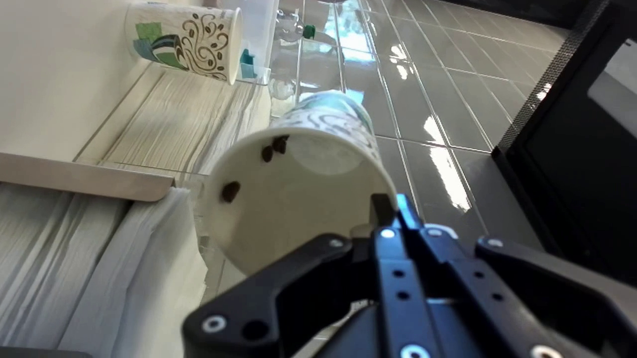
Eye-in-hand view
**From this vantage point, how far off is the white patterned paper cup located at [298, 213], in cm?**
21.4 cm.

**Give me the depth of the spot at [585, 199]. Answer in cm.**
54.7 cm.

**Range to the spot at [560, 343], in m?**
0.072 m.

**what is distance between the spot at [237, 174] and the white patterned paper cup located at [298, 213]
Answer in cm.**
4.8 cm.

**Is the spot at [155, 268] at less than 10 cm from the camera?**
No.

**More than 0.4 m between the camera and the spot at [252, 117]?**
Yes.

